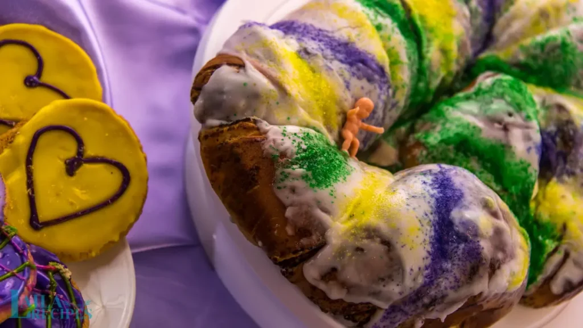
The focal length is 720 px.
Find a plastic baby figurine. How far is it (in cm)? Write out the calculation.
Location: (357, 125)
Edge pixels: (348, 152), (368, 98)
Apparent size = √((368 - 348)² + (152 - 98)²) = 58 px
Actual size ≈ 2.6 cm
Depth = focal length × actual size / apparent size = 720 × 2.6 / 58 = 32.3 cm
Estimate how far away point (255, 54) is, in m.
0.314
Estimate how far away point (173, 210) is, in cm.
40.4
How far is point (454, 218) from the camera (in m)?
0.298
